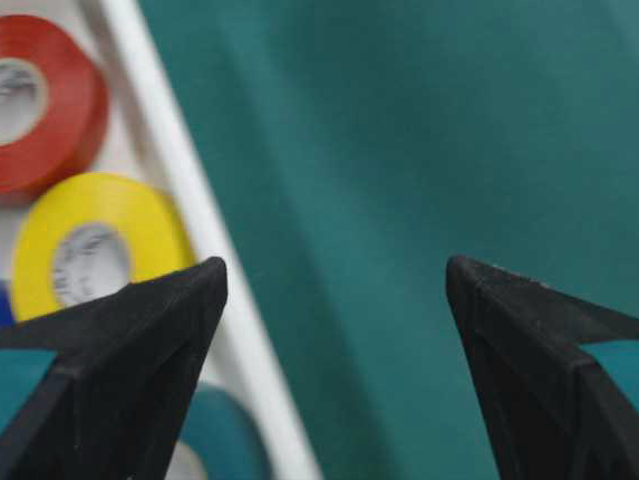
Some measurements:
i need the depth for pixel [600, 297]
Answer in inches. 8.8
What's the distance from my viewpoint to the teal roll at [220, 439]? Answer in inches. 9.6
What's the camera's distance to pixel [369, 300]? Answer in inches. 9.8
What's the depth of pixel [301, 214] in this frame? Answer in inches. 10.2
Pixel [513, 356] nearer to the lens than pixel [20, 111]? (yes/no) Yes
